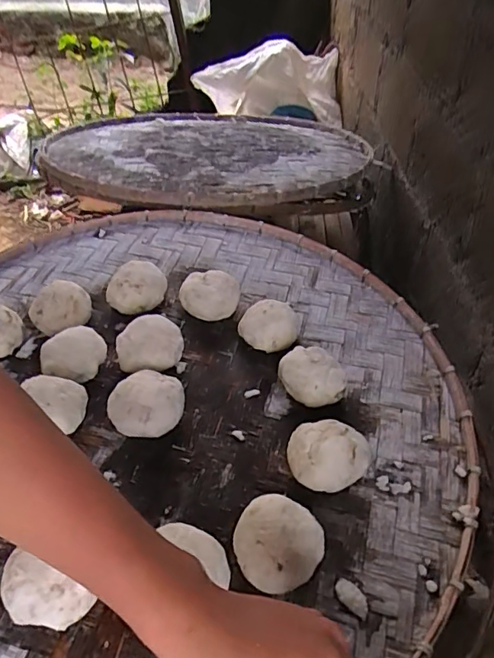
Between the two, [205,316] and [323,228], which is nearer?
[205,316]

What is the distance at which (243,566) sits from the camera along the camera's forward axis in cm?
42.0

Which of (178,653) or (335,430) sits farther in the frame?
(335,430)

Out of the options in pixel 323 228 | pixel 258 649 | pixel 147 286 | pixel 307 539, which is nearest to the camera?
pixel 258 649

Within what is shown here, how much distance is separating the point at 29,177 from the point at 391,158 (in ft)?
4.742

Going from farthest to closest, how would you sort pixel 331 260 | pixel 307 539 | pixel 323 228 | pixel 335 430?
pixel 323 228 > pixel 331 260 > pixel 335 430 > pixel 307 539

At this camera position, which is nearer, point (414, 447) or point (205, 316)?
point (414, 447)

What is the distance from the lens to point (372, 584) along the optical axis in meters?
0.441

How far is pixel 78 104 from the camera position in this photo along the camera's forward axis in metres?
1.958

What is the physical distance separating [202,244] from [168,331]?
0.741 feet

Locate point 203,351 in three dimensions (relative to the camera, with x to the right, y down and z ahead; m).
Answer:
(-0.055, 0.028, 0.622)

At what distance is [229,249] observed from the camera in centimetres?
75.5

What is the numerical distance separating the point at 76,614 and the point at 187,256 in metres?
0.489

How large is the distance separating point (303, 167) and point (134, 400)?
62.3cm

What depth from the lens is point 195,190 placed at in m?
0.844

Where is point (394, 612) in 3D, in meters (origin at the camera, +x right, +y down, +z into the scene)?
(0.128, 0.247, 0.429)

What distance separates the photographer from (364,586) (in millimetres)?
439

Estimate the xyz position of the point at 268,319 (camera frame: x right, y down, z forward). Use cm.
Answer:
(2.7, -1.2, 60.9)

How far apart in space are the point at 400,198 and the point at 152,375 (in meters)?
0.760

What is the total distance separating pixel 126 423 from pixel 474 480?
363 mm

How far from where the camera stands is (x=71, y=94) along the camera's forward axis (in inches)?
77.86

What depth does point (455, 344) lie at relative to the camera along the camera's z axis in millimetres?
803

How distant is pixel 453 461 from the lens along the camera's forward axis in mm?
529
